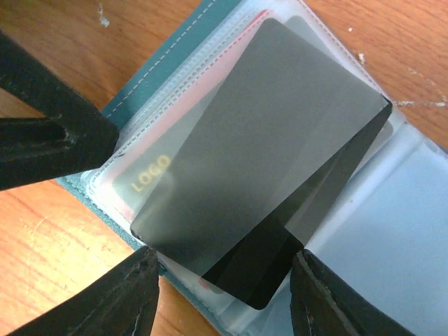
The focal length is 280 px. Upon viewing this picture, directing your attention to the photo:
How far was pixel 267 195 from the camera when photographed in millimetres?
91

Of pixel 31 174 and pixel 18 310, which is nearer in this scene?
pixel 31 174

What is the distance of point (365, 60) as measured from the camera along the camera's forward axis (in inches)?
4.22

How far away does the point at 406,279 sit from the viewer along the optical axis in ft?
0.302

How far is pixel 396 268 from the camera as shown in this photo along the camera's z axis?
9.2 cm

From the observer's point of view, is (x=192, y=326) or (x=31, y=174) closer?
(x=31, y=174)

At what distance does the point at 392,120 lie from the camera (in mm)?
97

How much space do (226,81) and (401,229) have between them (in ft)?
0.258

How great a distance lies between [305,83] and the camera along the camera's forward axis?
0.299ft

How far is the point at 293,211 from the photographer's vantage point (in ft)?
0.301

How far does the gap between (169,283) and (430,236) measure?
94mm

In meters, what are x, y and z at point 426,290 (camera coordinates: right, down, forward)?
(0.068, 0.042, 0.091)

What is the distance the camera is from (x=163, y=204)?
0.295 feet

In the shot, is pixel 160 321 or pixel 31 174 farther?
pixel 160 321

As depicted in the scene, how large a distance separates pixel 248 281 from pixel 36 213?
87mm

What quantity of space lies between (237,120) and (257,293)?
0.192 ft

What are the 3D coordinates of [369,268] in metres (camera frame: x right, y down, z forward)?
(0.050, 0.035, 0.093)
